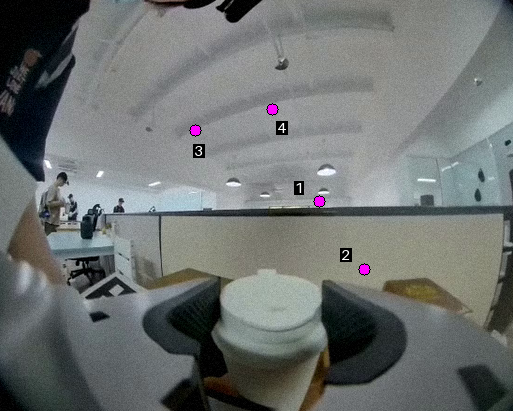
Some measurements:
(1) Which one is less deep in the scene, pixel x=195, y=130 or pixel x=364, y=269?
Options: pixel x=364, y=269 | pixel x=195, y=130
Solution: pixel x=364, y=269
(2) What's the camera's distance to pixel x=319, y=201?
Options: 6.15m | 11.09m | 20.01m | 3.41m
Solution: 6.15m
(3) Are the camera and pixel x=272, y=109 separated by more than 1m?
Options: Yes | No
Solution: Yes
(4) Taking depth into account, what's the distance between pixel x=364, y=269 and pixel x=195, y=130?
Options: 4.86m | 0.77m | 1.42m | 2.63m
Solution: 4.86m
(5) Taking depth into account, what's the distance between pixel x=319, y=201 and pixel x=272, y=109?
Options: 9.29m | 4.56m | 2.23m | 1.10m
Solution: 4.56m
